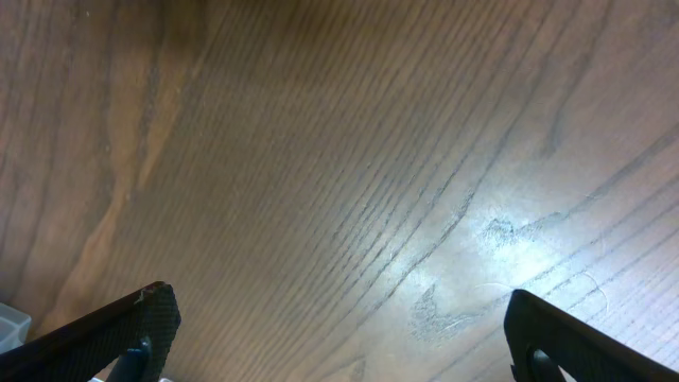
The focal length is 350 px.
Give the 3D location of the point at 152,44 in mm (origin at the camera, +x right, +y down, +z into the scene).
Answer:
(-95, -75, 176)

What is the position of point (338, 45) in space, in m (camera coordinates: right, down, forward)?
(0.001, -0.072, 0.170)

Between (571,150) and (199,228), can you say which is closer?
(571,150)

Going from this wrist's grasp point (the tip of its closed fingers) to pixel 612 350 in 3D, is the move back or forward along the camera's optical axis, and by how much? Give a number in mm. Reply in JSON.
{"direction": "back", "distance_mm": 34}

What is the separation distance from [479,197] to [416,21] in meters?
0.098

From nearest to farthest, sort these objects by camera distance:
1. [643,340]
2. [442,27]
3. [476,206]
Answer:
[442,27]
[476,206]
[643,340]

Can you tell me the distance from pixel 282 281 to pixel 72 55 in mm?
173

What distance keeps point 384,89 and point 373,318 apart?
14.5 centimetres

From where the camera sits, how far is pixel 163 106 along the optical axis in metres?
0.187

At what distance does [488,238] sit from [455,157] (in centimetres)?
5.4

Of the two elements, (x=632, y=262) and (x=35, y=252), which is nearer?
(x=632, y=262)

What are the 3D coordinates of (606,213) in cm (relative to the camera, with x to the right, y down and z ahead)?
(15.0, 1.3, 18.9)

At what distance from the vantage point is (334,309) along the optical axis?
0.738ft

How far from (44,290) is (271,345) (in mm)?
163

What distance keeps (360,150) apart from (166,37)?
0.379 feet

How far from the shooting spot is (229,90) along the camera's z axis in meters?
0.182

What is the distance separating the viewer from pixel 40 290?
23.8 cm

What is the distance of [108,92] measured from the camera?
18.7cm

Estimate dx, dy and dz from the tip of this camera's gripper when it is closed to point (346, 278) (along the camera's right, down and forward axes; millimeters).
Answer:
(6, 21, 121)

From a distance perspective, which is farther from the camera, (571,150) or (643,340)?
(643,340)

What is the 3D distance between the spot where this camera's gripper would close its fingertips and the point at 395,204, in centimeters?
11.0

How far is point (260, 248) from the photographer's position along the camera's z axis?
0.700ft

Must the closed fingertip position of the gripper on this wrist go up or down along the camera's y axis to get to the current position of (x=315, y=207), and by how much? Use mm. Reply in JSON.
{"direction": "up", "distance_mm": 24}

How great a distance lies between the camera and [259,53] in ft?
0.571

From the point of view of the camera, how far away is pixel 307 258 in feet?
0.699

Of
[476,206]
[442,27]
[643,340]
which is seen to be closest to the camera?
[442,27]

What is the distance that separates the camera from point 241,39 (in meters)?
0.172
